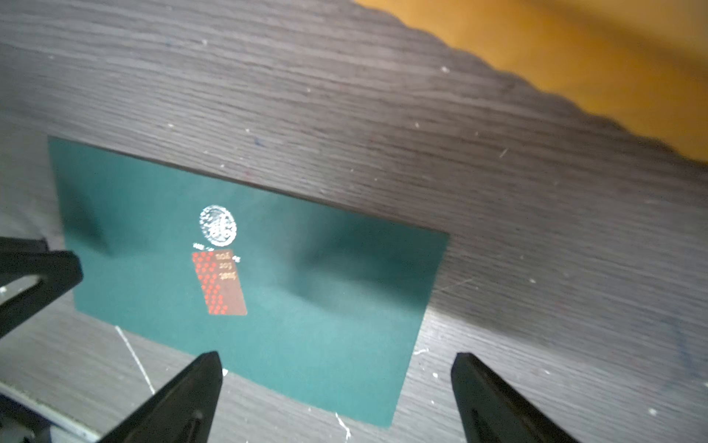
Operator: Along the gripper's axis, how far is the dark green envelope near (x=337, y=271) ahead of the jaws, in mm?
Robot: 36
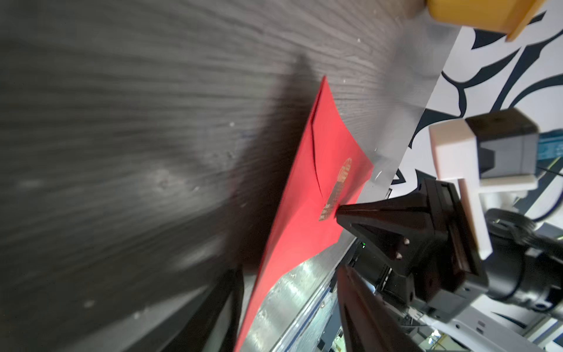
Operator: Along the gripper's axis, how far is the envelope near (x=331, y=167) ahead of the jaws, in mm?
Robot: 59
